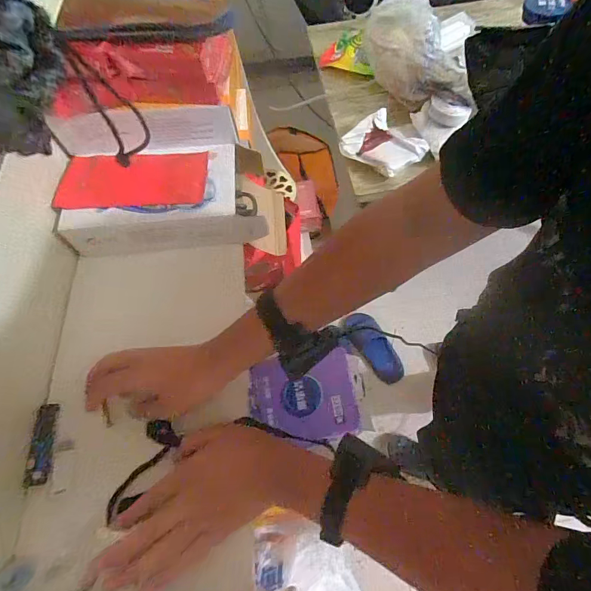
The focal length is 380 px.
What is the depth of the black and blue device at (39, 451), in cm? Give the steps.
Edge pixels: (48, 403), (35, 487)
Physical span: about 9.1 cm
Span in the image = sqrt((48 - 35)^2 + (487 - 403)^2) = 85 px
Depth = focal length * physical span / span in the image = 380 * 9.1 / 85 = 40.7 cm
